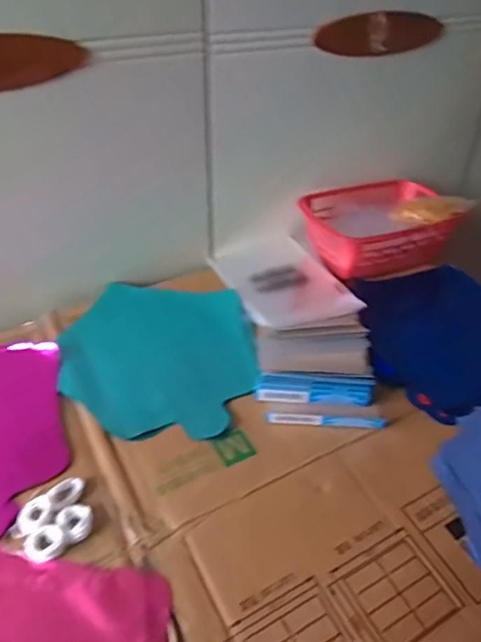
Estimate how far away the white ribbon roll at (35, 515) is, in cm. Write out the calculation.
Edge pixels: (15, 527), (50, 503)
Actual size ≈ 3.5 cm
Apparent size = sqrt((50 - 15)^2 + (527 - 503)^2) = 42 px
Focal length ≈ 550 px
Depth = focal length * actual size / apparent size = 550 * 3.5 / 42 = 45.8 cm
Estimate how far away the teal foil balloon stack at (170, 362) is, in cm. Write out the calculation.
Edge pixels: (59, 361), (258, 362)
Actual size ≈ 21.6 cm
Apparent size = sqrt((258 - 59)^2 + (362 - 361)^2) = 199 px
Depth = focal length * actual size / apparent size = 550 * 21.6 / 199 = 59.7 cm
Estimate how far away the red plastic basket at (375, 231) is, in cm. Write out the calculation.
Edge pixels: (304, 229), (473, 204)
Actual size ≈ 24.2 cm
Apparent size = sqrt((473 - 304)^2 + (229 - 204)^2) = 171 px
Depth = focal length * actual size / apparent size = 550 * 24.2 / 171 = 77.8 cm
